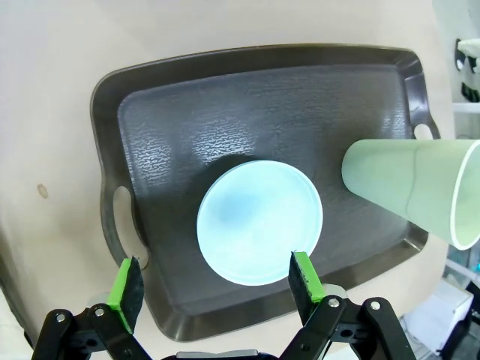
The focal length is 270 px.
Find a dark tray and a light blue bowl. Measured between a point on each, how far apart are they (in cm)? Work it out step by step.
Dark tray: at (177, 120), depth: about 24.8 cm
Light blue bowl: at (260, 213), depth: about 22.5 cm
Difference in the image plane: about 11.3 cm
Depth difference = 24.8 - 22.5 = 2.3 cm
Total distance = sqrt(difference in the image plane^2 + depth difference^2) = sqrt(11.3^2 + 2.3^2) = 11.5 cm
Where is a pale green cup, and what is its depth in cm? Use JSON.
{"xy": [425, 180], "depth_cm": 16.9}
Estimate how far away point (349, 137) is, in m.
0.293
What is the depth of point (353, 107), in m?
0.288
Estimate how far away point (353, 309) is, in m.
0.095
